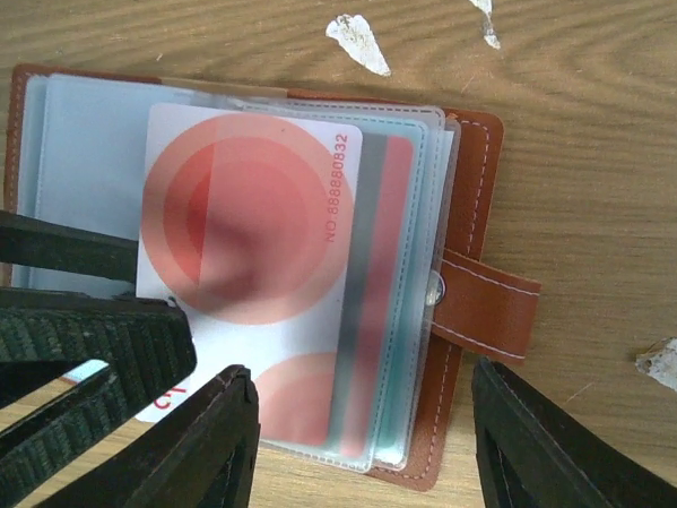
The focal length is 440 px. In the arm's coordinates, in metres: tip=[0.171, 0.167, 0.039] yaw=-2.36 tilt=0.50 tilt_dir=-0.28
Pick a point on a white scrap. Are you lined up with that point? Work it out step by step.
White scrap: at (674, 363)
Spot straight below the gripper: (382, 366)
Offset right in the image ≈ 0.071 m
Offset up in the image ≈ 0.000 m
Image right, in the arm's axes = (cos(yaw), sin(yaw)) = (cos(-2.36), sin(-2.36)) = (-0.710, -0.704)
Image up, in the arm's axes = (-sin(yaw), cos(yaw)) = (0.704, -0.710)
Move = offset right * image right + offset up * image up = 0.071 * (-0.710, -0.704) + 0.000 * (0.704, -0.710) = (-0.050, -0.050) m
New position = tip + move = (0.171, 0.167) + (-0.050, -0.050) = (0.121, 0.117) m
Length of the move = sqrt((-0.050)^2 + (-0.050)^2) = 0.071 m
Lined up (within 0.02 m)? 0.071 >= 0.02, so no
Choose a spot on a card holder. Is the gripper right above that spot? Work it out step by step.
Card holder: at (486, 309)
Spot straight below the gripper: (382, 366)
Offset right in the image ≈ 0.025 m
Offset up in the image ≈ 0.014 m
Image right, in the arm's axes = (cos(yaw), sin(yaw)) = (cos(-2.36), sin(-2.36)) = (-0.710, -0.704)
Image up, in the arm's axes = (-sin(yaw), cos(yaw)) = (0.704, -0.710)
Move = offset right * image right + offset up * image up = 0.025 * (-0.710, -0.704) + 0.014 * (0.704, -0.710) = (-0.008, -0.028) m
New position = tip + move = (0.171, 0.167) + (-0.008, -0.028) = (0.163, 0.139) m
Length of the move = sqrt((-0.008)^2 + (-0.028)^2) = 0.029 m
Lined up (within 0.02 m)? 0.029 >= 0.02, so no
